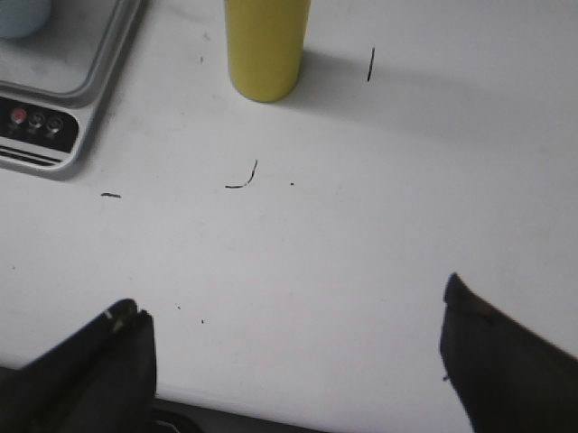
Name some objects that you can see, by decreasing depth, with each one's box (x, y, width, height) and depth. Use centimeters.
1. silver digital scale: [0, 0, 144, 172], 34.9 cm
2. yellow cylinder: [225, 0, 86, 102], 32.5 cm

